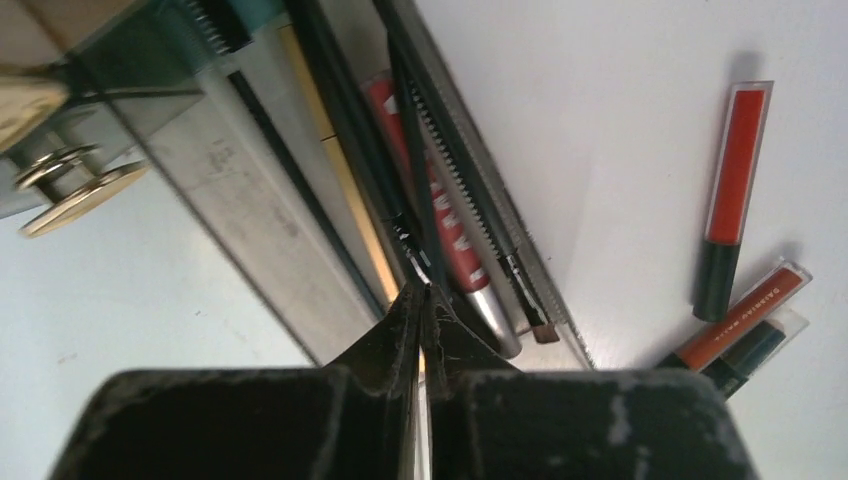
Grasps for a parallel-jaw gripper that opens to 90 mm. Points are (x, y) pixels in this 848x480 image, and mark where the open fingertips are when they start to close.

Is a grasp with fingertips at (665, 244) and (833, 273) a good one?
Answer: Yes

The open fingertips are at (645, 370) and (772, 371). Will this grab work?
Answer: No

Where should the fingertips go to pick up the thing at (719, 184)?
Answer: [[676, 245], [836, 246]]

